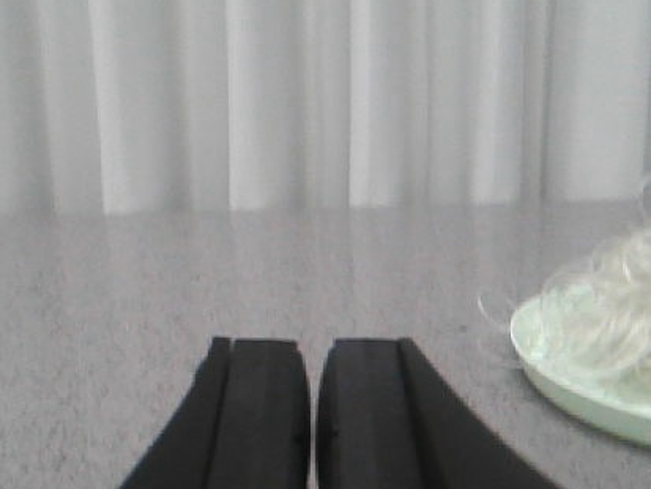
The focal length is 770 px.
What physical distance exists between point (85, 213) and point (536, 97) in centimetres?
48.9

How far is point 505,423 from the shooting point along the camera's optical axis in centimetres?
36.8

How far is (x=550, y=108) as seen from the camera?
813mm

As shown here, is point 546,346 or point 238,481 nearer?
point 238,481

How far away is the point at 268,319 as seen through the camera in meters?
0.505

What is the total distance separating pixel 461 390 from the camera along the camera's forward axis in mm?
403

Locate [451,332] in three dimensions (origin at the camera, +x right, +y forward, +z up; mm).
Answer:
(77, 476, -53)

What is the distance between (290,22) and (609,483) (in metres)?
0.563

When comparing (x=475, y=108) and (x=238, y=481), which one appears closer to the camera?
(x=238, y=481)

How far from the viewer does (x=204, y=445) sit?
8.7cm

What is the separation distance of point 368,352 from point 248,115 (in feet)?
2.245

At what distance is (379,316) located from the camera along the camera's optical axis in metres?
0.506

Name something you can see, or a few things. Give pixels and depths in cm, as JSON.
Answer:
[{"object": "plate", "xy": [599, 396], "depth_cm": 35.1}]

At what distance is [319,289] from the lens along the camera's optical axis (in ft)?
1.838

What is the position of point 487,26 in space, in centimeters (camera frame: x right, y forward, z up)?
(16.1, 76.1, 21.6)

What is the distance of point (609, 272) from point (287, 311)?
21.1 centimetres

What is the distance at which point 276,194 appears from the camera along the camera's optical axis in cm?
81.1

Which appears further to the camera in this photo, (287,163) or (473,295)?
(287,163)
